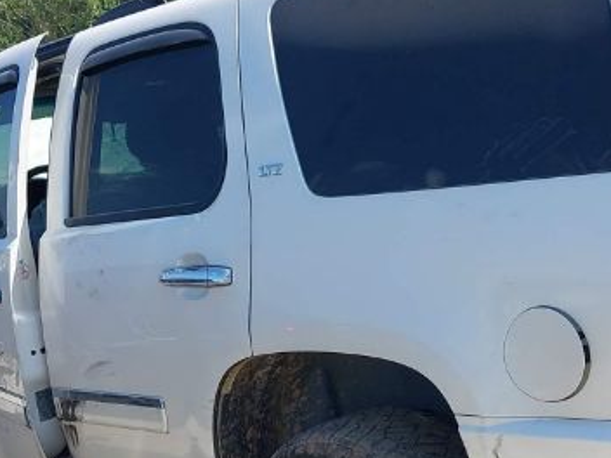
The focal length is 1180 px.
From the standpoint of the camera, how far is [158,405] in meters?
3.59

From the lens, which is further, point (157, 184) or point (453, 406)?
point (157, 184)

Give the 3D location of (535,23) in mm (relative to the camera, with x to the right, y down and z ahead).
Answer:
(532, -474, 2749)

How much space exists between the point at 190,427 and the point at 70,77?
53.1 inches

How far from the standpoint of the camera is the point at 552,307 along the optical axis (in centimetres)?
257

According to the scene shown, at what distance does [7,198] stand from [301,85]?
1485 mm

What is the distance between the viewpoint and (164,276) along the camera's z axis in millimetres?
3496

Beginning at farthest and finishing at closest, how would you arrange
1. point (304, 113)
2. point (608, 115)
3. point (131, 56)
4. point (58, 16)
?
point (58, 16), point (131, 56), point (304, 113), point (608, 115)

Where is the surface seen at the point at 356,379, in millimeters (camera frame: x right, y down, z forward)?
(146, 427, 3326)

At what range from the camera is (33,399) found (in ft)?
13.4

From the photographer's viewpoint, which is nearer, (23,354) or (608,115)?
(608,115)

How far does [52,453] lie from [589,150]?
7.84 feet

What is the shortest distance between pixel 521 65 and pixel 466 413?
0.82 meters

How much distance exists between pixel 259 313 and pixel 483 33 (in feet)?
3.14

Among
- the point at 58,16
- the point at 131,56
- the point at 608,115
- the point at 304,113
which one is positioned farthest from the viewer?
the point at 58,16

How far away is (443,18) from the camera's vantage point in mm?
2944

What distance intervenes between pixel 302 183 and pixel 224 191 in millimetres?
314

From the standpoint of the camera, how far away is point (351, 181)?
3.05 metres

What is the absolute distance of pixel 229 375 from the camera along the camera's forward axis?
3351mm

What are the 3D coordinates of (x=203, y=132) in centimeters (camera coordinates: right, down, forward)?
(-30, -28, 354)

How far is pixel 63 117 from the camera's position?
409 cm

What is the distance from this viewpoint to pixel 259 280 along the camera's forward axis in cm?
321

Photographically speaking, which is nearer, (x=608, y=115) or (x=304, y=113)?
(x=608, y=115)
